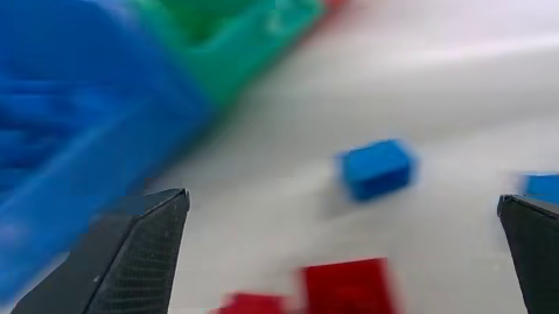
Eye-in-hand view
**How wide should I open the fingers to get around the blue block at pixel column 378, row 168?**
3 cm

